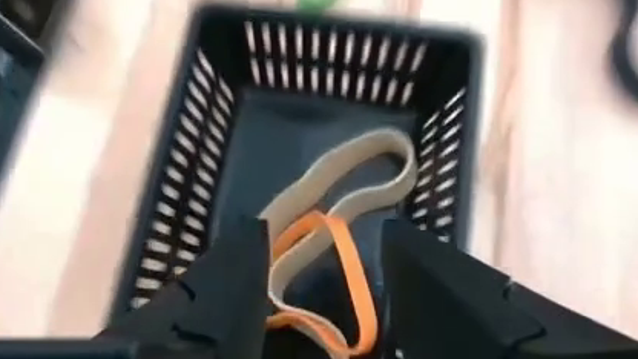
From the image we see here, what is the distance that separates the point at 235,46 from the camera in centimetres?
20.8

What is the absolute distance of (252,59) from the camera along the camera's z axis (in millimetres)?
216

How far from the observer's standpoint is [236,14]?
19.0cm

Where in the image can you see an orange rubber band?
(322,276)

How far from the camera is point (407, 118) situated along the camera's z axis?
23.0cm

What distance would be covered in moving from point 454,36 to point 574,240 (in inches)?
4.13

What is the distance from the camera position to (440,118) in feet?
0.67

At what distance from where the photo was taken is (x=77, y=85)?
239 millimetres

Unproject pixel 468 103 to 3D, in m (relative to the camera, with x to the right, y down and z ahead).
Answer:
(0.053, -0.027, 0.181)

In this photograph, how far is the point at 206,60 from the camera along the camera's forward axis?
198 millimetres

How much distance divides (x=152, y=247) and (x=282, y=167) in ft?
0.24

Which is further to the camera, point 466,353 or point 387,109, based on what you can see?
point 387,109

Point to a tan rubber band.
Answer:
(348,175)

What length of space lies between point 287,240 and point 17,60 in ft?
0.54

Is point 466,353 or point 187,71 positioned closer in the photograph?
point 466,353

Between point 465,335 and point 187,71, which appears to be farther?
point 187,71

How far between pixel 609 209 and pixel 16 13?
0.28 meters

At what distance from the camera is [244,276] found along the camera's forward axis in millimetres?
76

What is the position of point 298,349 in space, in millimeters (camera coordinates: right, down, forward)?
(-9, 68, 205)
